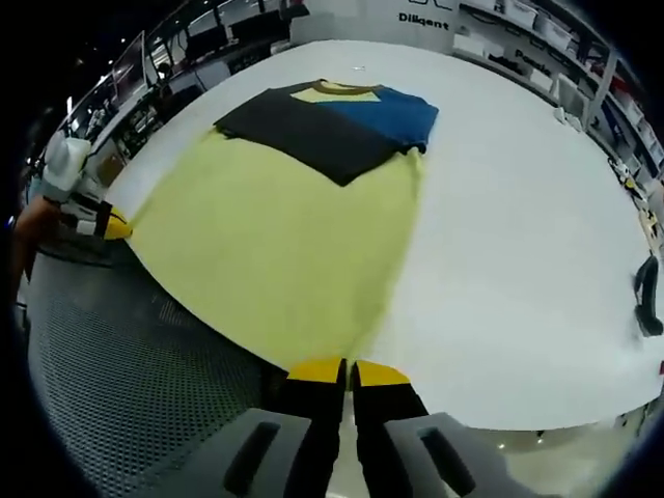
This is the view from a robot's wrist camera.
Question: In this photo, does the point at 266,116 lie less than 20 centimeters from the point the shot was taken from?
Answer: no

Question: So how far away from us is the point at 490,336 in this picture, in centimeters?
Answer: 13.4 centimeters

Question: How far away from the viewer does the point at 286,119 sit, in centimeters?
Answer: 25.6 centimeters

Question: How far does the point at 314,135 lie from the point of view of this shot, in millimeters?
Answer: 235 millimeters

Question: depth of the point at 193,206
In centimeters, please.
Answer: 19.9 centimeters

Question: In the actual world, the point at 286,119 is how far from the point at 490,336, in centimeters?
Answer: 34.5 centimeters

